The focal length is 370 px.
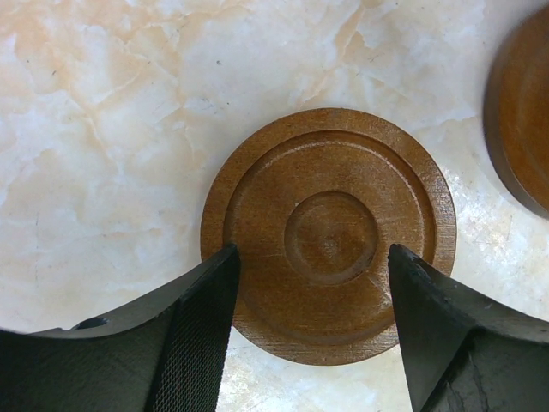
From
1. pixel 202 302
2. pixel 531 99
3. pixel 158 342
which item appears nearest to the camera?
pixel 158 342

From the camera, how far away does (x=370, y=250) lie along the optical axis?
0.524ft

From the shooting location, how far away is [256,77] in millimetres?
160

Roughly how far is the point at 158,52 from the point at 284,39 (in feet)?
0.17

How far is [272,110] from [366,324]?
0.10m

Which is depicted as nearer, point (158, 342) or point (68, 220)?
point (158, 342)

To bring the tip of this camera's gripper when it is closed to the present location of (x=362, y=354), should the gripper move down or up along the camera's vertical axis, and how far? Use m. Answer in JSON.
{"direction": "down", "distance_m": 0.047}

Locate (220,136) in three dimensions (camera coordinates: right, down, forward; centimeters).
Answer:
(-2.2, -3.0, 16.1)

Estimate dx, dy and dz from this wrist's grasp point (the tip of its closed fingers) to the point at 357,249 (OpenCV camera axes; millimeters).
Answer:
(21, 0, 12)

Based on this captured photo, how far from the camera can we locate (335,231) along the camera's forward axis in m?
0.16

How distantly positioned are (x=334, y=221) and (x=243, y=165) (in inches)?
1.80

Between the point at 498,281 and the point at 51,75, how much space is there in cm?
21.7

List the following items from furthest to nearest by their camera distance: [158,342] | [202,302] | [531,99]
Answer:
[531,99]
[202,302]
[158,342]

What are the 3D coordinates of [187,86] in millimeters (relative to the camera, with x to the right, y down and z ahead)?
(-36, -50, 159)

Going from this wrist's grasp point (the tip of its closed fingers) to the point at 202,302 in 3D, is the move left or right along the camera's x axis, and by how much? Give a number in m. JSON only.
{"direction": "left", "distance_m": 0.035}

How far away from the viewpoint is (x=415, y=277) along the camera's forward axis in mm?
107

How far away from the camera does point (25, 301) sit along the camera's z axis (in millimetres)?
165

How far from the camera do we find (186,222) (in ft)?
0.54

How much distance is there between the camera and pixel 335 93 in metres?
0.16

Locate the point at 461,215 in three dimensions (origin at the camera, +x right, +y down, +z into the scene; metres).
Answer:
(0.088, 0.005, 0.165)

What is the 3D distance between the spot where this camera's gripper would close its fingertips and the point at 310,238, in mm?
13

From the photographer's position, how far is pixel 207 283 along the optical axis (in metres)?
0.11

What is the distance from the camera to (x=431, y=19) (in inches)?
6.25

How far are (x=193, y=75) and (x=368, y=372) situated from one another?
0.15 meters

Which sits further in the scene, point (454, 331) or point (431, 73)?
point (431, 73)

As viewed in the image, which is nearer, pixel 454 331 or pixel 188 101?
pixel 454 331

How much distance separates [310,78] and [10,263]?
14.7 centimetres
